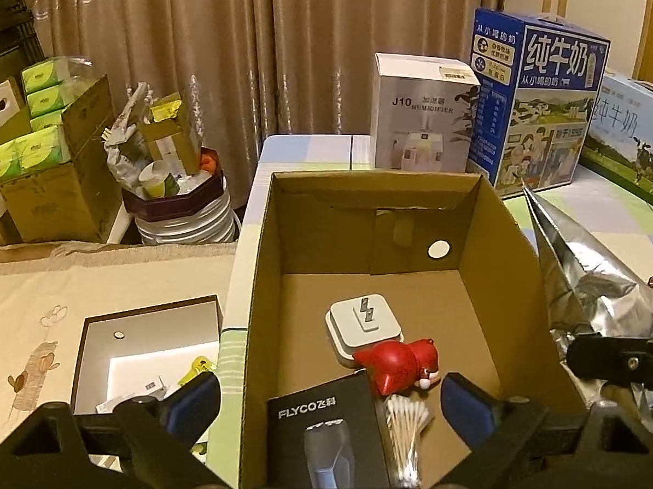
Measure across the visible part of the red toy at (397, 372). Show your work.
Actual span ≈ 4.3 cm
Opposite edges: (392, 340), (401, 390)
Span in the image = sqrt((401 - 392)^2 + (390 - 340)^2) = 51 px
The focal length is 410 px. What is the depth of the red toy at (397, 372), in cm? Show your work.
Depth = focal length * actual span / span in the image = 410 * 4.3 / 51 = 34.6 cm
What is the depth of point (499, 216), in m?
0.351
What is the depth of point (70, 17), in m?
1.141
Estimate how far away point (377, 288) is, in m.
0.445
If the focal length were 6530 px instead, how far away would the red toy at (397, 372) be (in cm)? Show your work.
Depth = focal length * actual span / span in the image = 6530 * 4.3 / 51 = 550.6 cm
